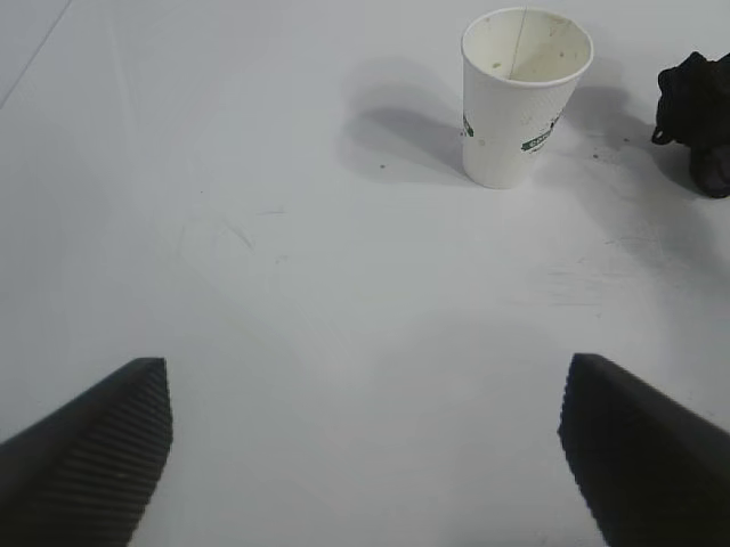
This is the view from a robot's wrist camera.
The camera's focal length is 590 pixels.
How far does the camera sit from point (391, 83) in cm? Round it.
57

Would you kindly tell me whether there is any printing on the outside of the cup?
Yes, there is some green printing on the outside of the cup.

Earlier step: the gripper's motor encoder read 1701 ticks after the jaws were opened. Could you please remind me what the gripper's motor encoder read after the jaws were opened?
1701 ticks

Compute the norm of the vector from the point at (698, 108) to the cup at (519, 96). In cm, please. Round it.
17

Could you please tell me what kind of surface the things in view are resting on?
A plain, whitish flat surface

Say the depth of the point at (698, 108). In cm, please. Round it.
46

depth of the cup at (519, 96)
In cm, please. Round it.
40

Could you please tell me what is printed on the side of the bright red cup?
The cup is actually white rather than red, and it has some green printing on its side.

